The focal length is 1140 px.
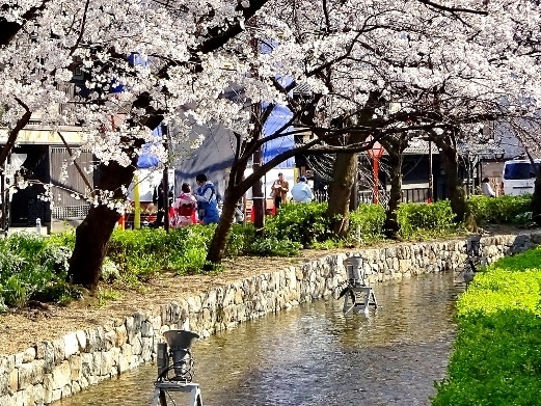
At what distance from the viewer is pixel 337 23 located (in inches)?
822

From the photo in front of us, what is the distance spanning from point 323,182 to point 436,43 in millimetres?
24289

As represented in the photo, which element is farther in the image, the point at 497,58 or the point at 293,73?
the point at 497,58

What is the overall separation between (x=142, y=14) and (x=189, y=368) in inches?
244

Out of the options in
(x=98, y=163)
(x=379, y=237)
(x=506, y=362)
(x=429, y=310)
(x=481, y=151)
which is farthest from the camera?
(x=481, y=151)

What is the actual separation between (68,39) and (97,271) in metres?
4.70

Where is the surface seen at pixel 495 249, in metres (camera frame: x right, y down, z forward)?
(5.76, 1.18, 30.57)

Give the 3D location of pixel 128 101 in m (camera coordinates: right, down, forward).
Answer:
(-1.95, -1.40, 15.52)

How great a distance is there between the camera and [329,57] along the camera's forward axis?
19.6 m

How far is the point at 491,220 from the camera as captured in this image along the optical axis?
38944mm

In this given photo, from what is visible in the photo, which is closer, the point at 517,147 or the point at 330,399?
the point at 330,399

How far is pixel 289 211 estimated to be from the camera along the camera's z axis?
27648 mm

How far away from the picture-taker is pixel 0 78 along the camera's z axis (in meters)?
11.5

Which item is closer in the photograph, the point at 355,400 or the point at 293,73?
the point at 355,400

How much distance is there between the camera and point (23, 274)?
15.0 m

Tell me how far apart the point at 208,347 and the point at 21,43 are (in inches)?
244

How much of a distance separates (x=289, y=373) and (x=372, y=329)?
4.24m

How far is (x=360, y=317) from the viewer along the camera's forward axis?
19.7m

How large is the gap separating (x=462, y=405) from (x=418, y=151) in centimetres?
4154

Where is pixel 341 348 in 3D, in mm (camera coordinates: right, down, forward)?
(951, 1999, 16143)

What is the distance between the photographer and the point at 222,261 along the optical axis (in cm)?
2185

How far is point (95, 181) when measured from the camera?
17155 millimetres

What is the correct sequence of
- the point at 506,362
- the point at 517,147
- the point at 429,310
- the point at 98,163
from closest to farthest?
the point at 506,362, the point at 98,163, the point at 429,310, the point at 517,147
